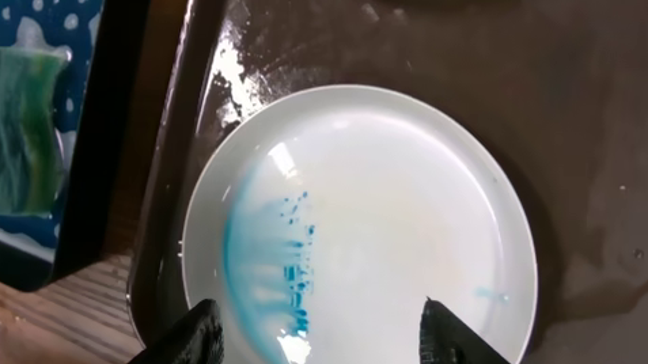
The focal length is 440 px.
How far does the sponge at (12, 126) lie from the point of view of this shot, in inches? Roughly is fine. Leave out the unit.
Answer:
12
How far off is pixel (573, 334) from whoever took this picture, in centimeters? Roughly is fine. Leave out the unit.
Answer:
21
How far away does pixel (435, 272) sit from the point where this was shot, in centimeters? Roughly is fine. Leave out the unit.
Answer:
23
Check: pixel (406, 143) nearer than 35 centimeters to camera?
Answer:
yes
